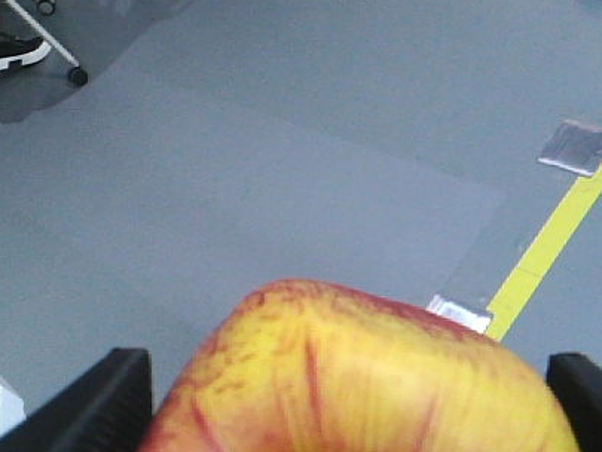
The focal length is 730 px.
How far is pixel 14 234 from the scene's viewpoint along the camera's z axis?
2.034m

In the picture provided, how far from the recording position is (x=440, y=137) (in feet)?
5.300

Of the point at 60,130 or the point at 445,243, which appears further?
the point at 60,130

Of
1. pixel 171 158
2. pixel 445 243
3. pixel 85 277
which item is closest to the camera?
pixel 445 243

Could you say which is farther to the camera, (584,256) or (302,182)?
(302,182)

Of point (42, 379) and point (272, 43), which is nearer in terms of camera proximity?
point (42, 379)

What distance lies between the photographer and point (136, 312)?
1663 mm

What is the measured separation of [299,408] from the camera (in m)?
0.092

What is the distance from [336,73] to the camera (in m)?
1.914

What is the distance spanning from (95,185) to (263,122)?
1.632 feet

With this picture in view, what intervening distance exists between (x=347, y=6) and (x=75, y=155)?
0.886 m

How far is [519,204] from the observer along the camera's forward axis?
141.3 centimetres

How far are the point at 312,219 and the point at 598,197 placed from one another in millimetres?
598

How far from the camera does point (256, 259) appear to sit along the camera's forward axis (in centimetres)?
161.3

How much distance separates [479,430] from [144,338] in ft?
5.149

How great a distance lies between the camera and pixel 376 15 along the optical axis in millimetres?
2005

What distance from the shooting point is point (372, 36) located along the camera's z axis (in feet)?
6.407

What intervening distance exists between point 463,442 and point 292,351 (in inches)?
0.95

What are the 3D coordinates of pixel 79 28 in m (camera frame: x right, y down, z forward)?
(-0.779, -0.699, 2.674)

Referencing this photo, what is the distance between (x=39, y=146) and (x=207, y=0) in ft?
2.330

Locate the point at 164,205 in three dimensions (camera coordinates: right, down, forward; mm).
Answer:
(-338, -50, 1859)

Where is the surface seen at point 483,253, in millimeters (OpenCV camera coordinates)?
(347, 52, 1377)

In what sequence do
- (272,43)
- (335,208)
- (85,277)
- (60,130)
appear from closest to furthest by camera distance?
(335,208) < (85,277) < (272,43) < (60,130)
